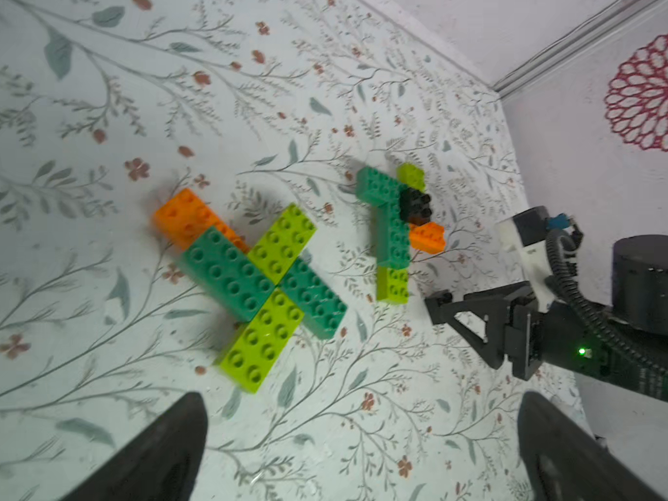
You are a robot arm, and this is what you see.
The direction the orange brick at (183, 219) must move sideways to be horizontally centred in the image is right.
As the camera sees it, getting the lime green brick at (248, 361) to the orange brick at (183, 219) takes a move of 5.3 cm to the left, 9.3 cm up and 1.5 cm forward.
